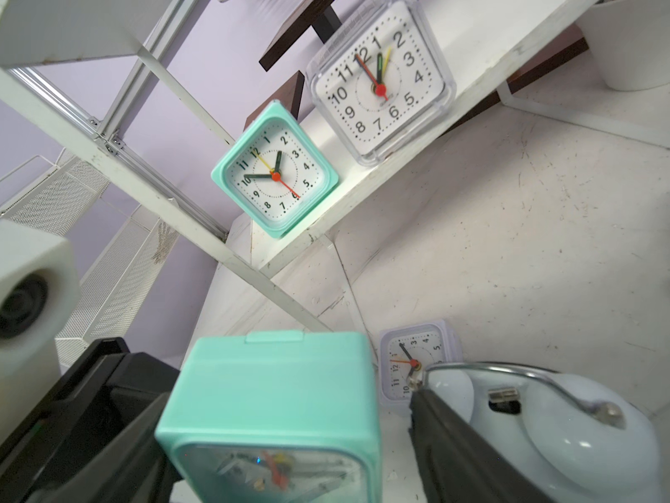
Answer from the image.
- How far is the mint clock seen at (271, 382) displaced vertically from the end effector's aim, in the end effector frame?
- I'd say 0.024 m up.
- Distance of the bell clock seen at (575, 418) from the gripper fingertips?
- 0.100 m, roughly.
- how far left or right do the fingers have to go to be in line with the mint clock seen at (271, 382)
- Around 0.007 m left.
